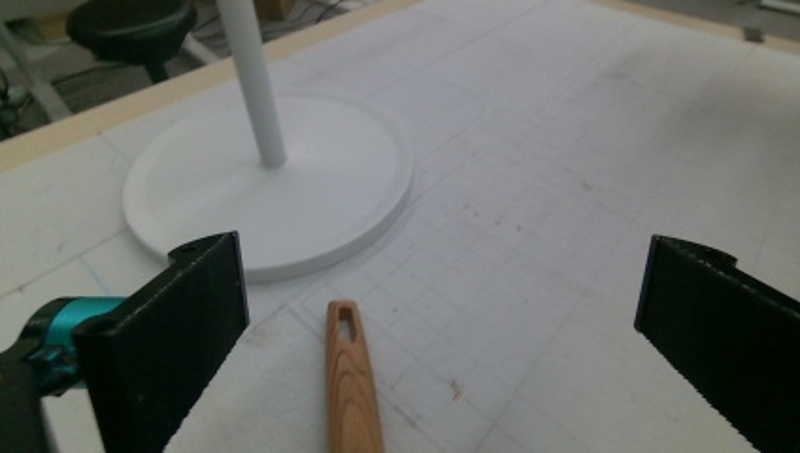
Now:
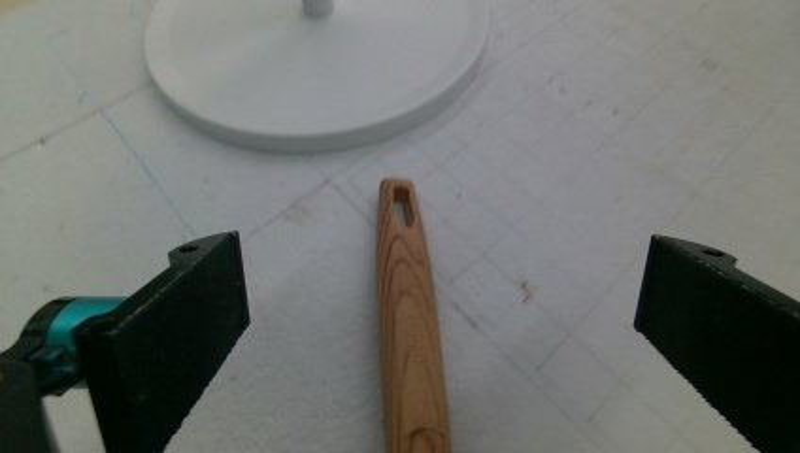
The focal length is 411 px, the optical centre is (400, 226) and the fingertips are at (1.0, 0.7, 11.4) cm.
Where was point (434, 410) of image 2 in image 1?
out of view
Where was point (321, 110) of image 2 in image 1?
[276, 245]
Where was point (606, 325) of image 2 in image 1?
[523, 413]
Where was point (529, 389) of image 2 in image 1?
out of view
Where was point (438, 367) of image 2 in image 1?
out of view
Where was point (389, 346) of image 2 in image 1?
[337, 450]
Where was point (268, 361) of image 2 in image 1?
out of view
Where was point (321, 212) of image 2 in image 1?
[278, 334]
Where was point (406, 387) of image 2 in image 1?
out of view
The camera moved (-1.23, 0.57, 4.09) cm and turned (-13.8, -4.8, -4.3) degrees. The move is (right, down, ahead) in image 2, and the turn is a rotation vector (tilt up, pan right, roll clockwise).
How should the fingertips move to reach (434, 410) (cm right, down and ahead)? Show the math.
Match in image 1: out of view, so can't triangulate
Depth by eye ≈ 13.3 cm
Right of the camera = (x − centre x) × depth / focal length = (434 − 400) × 13.3 / 411 = 1.1 cm
Down from the camera = (y − centre y) × depth / focal length = (410 − 226) × 13.3 / 411 = 6.0 cm
Offset = (right, down, depth) − fingertips = (1.1, 6.0, 13.3) − (1.0, 0.7, 11.4) = (0.1, 5.3, 1.9) cm
Would the fingertips close on that exact spot? no
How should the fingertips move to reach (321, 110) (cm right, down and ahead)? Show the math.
Match in image 1: (276, 245)
Lens distortion: small
Corrected for the turn = (276, 245) rotated by (13.8, 4.8, 4.3) degrees = (313, 138)
Disparity in y = 138 − 110 = 28 px
Pixels from centre = 138 − 226 = -88 px
Depth = (focal length × move down − pixels from centre × move ahead) / disparity = (411 × 0.57 − (-88) × 4.09) / 28 = (234.27 − (-359.92)) / 28 = 594.19 / 28 = 21.2 cm
Right of the camera = (x − centre x) × depth / focal length = (321 − 400) × 21.2 / 411 = -4.1 cm
Down from the camera = (y − centre y) × depth / focal length = (110 − 226) × 21.2 / 411 = -6.0 cm
Offset = (right, down, depth) − fingertips = (-4.1, -6.0, 21.2) − (1.0, 0.7, 11.4) = (-5.1, -6.7, 9.8) cm
Would the fingertips close on that exact spot? no
